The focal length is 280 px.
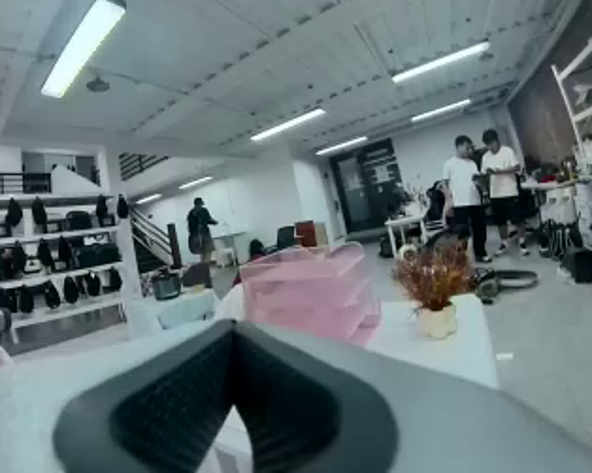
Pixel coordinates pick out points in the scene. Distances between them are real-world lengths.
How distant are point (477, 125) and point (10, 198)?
7.076 metres

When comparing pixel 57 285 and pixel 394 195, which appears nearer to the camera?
pixel 57 285

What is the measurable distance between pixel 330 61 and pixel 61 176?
292.40 inches

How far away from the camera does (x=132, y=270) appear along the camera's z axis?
3.247 meters

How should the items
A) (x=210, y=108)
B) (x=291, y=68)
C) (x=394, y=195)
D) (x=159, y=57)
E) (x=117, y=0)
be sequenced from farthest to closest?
(x=394, y=195) → (x=210, y=108) → (x=291, y=68) → (x=159, y=57) → (x=117, y=0)

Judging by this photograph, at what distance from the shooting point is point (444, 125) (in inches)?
201.09

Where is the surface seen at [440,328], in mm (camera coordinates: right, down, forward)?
(384, 249, 742)

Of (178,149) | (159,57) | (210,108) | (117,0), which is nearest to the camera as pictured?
(117,0)

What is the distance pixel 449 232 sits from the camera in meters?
2.815

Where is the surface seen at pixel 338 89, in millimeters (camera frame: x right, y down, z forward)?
(691, -2142, 3889)

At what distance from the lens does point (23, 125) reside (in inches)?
83.88

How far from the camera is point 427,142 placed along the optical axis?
5274mm

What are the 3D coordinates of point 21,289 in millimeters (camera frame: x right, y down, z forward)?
(-2429, 601, 1889)

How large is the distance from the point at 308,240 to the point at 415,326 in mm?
4597

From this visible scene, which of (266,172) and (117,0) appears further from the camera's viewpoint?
(266,172)

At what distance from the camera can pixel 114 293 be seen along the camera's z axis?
290.7 centimetres

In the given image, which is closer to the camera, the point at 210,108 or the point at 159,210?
the point at 210,108

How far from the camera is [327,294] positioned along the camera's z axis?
72.0cm

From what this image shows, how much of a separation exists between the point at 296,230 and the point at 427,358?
4.788m

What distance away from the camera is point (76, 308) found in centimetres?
232.7

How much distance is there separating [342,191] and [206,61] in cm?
425.3

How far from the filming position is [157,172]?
538.1cm

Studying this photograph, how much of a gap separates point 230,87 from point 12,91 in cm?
212.2
